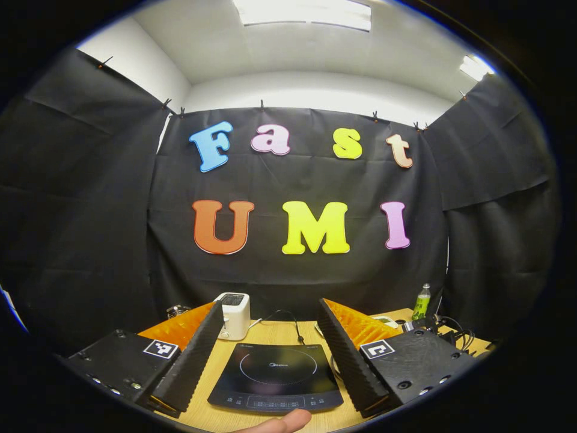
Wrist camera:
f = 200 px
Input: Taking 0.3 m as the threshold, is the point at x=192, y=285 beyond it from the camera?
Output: Yes.
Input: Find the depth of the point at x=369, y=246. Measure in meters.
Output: It's 0.92 m away.
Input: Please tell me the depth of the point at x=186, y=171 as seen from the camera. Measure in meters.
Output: Depth: 0.93 m.
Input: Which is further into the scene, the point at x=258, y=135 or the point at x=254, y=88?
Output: The point at x=254, y=88, I'd say.
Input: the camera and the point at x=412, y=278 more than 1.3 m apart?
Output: No.
